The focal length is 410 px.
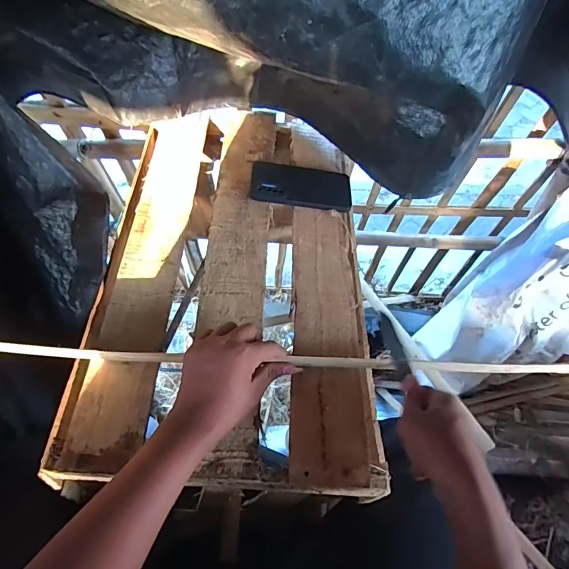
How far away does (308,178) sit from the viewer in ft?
2.17

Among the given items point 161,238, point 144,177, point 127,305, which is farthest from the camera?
point 144,177

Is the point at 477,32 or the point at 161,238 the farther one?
the point at 161,238

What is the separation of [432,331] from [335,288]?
26.63 inches

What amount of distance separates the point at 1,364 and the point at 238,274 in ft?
1.46

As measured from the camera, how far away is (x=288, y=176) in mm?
652

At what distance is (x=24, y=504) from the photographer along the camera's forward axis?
652mm

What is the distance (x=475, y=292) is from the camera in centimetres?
92.1

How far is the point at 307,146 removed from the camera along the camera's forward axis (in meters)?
0.72

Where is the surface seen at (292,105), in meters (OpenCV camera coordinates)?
(0.014, -0.310, 0.715)

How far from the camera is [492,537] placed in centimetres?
32.3

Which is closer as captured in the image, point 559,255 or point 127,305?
point 127,305

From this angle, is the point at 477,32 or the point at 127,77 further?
the point at 127,77

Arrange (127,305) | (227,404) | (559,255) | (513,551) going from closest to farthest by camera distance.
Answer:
(513,551) → (227,404) → (127,305) → (559,255)

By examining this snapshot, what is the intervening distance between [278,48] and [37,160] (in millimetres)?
455

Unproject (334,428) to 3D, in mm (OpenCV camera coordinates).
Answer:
(55, 157, 450)

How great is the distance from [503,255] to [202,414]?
781 millimetres

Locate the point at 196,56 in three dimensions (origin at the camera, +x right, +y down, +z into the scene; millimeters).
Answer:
(-137, -356, 643)

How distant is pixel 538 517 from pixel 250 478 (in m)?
0.97

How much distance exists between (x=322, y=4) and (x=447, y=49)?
5.55 inches

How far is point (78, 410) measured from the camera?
1.423 feet

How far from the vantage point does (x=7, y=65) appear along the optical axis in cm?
63.5

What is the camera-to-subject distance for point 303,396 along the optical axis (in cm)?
47.0
